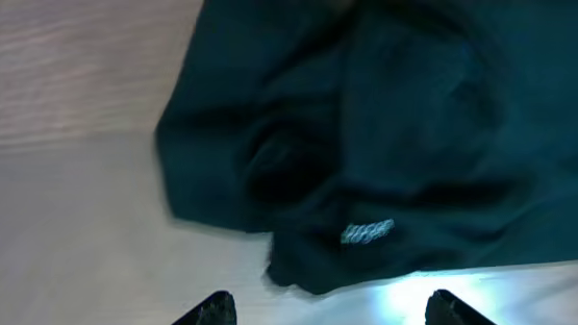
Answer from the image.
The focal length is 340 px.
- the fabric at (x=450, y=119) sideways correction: right by 8.2 centimeters
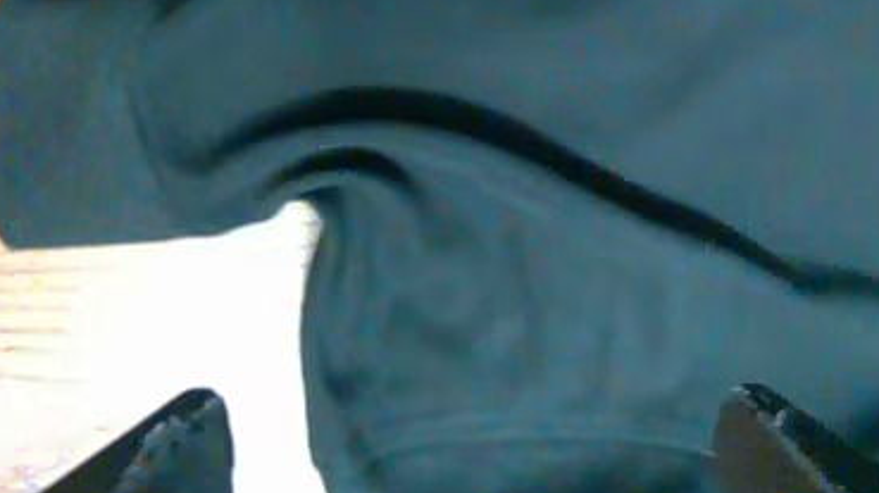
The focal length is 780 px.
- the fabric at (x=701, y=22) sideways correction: right by 8.0 centimeters
